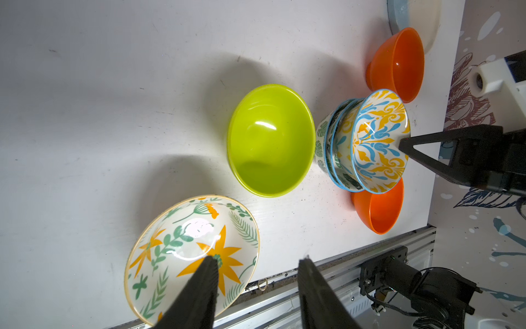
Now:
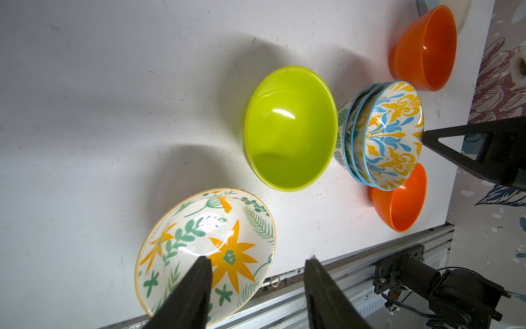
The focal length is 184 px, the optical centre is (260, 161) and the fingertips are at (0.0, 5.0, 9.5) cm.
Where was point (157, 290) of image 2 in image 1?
[146, 293]
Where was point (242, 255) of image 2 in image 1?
[228, 259]
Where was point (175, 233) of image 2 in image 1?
[164, 238]
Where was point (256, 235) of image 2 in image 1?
[241, 239]
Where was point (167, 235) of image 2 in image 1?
[156, 241]
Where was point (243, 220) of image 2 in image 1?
[230, 225]
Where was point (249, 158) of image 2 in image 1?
[233, 166]
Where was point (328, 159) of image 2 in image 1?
[307, 167]
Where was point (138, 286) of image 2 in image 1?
[127, 289]
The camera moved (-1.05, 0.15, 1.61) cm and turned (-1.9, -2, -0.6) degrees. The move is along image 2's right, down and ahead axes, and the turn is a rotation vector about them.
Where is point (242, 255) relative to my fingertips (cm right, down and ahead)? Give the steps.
In image 1: (228, 259)
Lens distortion: small
Corrected for the turn = (228, 259) rotated by (1.9, 2, 0.6) degrees = (234, 250)
Parallax in x = 234 - 242 = -8 px, too small to triangulate
Depth: about 20.7 cm
Right of the camera: about -2.0 cm
Down from the camera: about 10.0 cm
Offset = (right, down, depth) - fingertips = (-2.0, 10.0, 20.7) - (0.0, 5.0, 9.5) = (-2.0, 5.0, 11.2) cm
Between the fingers? no
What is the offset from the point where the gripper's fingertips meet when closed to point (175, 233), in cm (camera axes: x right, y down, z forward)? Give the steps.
In image 1: (164, 238)
Lens distortion: small
Corrected for the turn = (164, 238) rotated by (1.9, 2, 0.6) degrees = (172, 229)
Parallax in y = 229 - 233 = -4 px, too small to triangulate
Depth: about 18.4 cm
Right of the camera: about -8.5 cm
Down from the camera: about 6.7 cm
Offset = (right, down, depth) - fingertips = (-8.5, 6.7, 18.4) - (0.0, 5.0, 9.5) = (-8.5, 1.7, 8.9) cm
Between the fingers? no
